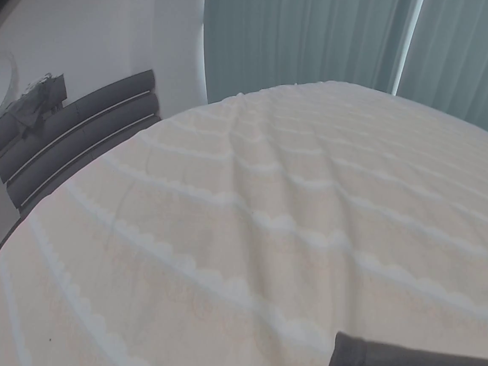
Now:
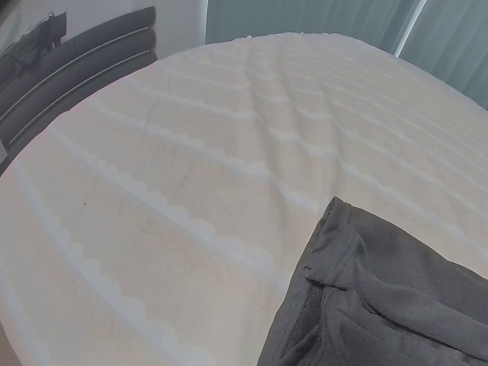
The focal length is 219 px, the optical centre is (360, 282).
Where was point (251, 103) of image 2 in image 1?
[233, 179]
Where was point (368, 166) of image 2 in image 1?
[392, 250]
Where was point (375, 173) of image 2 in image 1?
[402, 260]
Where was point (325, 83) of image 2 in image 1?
[324, 138]
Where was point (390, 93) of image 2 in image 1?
[398, 137]
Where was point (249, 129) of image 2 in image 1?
[229, 220]
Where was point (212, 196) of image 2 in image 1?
[181, 343]
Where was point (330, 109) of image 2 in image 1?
[331, 171]
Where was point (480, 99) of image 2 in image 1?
[483, 123]
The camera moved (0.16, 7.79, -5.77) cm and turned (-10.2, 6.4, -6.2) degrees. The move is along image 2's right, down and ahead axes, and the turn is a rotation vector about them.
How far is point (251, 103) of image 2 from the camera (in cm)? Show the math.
In image 1: (233, 179)
Lens distortion: too large to triangulate
Depth ≈ 22.1 cm
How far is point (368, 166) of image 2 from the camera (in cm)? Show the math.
In image 1: (392, 250)
Lens distortion: too large to triangulate
Depth ≈ 23.9 cm
